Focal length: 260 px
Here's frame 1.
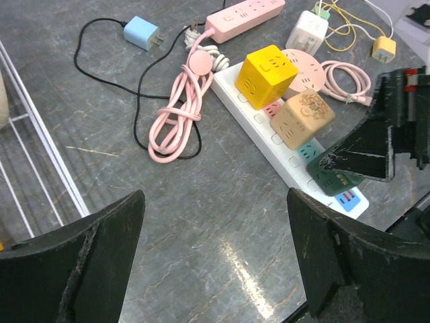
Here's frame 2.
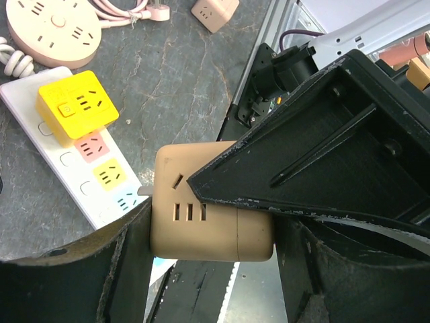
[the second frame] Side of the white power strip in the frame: left.
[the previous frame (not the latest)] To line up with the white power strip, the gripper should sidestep right.
